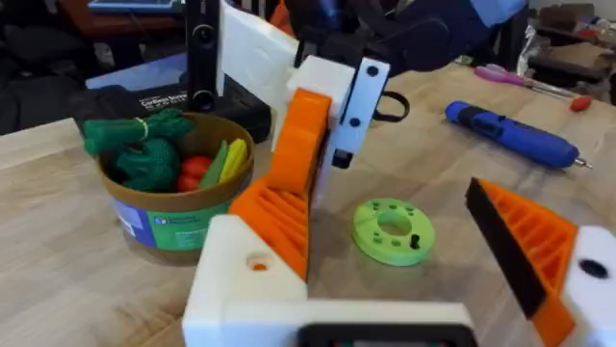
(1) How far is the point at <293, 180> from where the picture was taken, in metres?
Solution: 0.160 m
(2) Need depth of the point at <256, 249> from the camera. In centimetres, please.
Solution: 11.2 cm
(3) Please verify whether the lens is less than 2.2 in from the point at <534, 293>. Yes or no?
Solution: no
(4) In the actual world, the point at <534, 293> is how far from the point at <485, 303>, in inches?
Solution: 10.0 in
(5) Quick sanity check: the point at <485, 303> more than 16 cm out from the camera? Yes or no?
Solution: yes
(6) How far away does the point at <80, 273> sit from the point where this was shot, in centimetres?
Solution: 32.5 cm
